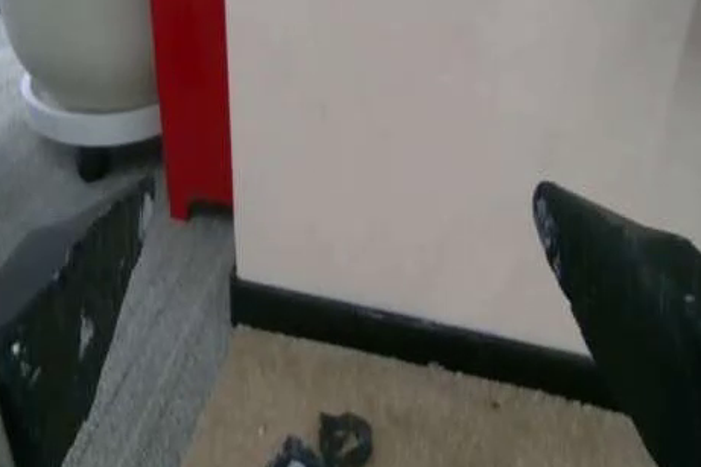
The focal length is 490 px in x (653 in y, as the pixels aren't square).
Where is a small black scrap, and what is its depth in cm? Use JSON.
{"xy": [347, 432], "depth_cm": 56.7}
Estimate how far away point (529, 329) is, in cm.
58.7
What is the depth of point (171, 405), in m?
0.59
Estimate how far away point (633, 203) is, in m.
0.50
